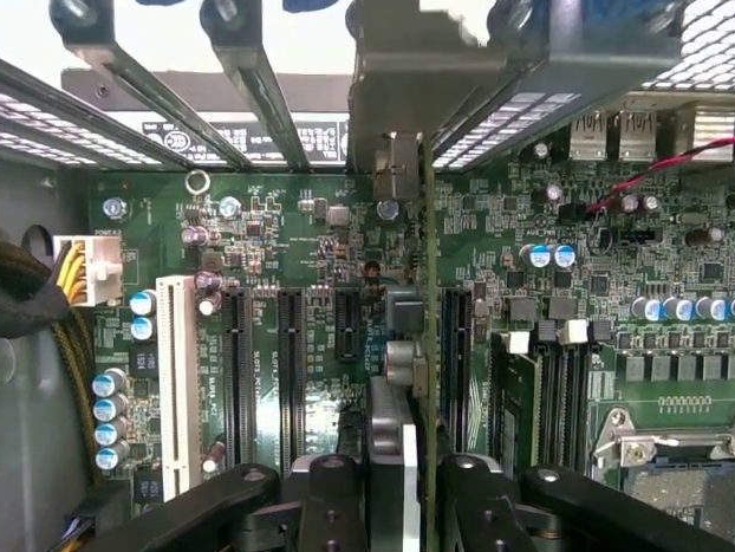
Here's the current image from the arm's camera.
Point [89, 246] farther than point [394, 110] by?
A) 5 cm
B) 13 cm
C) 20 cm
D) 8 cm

A)

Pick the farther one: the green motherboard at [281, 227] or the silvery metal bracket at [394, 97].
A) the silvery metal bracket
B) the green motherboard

B)

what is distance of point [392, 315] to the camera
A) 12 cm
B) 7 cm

A)

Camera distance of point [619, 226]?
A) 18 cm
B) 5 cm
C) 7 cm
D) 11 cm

A)

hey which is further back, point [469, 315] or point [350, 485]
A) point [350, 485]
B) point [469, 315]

B)

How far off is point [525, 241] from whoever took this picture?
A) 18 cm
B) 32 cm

A)

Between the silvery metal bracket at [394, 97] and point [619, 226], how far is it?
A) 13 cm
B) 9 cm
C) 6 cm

A)

